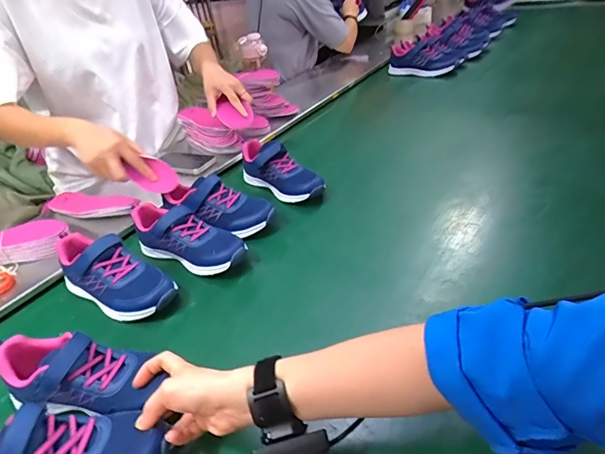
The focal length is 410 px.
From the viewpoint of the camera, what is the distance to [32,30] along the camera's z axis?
824 millimetres

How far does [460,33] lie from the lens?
4.777 feet

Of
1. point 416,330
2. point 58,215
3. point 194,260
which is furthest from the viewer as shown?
point 58,215

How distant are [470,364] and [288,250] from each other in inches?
15.75

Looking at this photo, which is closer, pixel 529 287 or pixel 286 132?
pixel 529 287

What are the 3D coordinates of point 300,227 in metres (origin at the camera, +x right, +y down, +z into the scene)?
(-0.003, 0.001, 0.729)

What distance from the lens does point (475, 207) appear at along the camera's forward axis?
0.720 meters

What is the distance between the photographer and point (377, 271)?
24.37 inches

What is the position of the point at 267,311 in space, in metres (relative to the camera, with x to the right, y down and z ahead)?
(-0.052, 0.126, 0.616)

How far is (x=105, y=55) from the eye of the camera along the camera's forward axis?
3.058 feet

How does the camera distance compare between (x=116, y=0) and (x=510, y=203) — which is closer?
(x=510, y=203)

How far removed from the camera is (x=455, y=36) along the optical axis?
1.397 metres

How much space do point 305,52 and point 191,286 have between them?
1183 mm

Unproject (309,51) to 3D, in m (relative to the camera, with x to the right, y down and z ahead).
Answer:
(0.025, -0.663, 1.567)

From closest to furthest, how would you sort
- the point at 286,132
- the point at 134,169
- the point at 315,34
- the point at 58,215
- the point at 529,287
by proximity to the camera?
the point at 529,287 → the point at 134,169 → the point at 58,215 → the point at 286,132 → the point at 315,34

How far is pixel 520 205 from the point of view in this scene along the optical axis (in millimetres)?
700

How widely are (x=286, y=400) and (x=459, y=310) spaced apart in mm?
170

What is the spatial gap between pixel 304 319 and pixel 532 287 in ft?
1.084

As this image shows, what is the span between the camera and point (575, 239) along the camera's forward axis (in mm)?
653

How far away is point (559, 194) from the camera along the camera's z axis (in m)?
0.725

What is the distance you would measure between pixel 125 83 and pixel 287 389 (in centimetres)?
87.6

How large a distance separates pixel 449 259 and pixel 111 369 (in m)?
0.469
